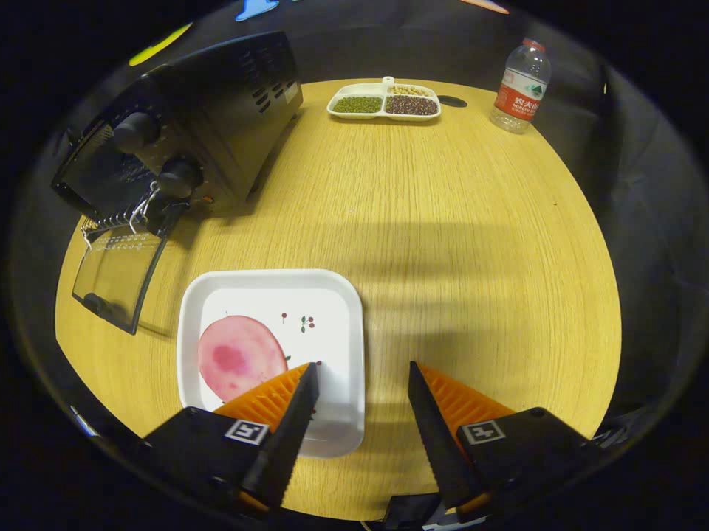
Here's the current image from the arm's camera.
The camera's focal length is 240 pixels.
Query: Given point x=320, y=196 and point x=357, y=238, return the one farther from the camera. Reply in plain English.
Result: Probably point x=320, y=196.
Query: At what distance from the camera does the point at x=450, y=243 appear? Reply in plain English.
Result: Around 6.5 inches.
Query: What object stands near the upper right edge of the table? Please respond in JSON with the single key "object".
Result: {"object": "plastic bottle"}
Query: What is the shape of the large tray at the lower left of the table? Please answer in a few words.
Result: Square with rounded corners
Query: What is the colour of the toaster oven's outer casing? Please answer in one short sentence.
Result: The casing of the toaster oven is black.
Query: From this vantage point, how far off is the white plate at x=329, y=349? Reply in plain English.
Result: That's 5.7 inches.
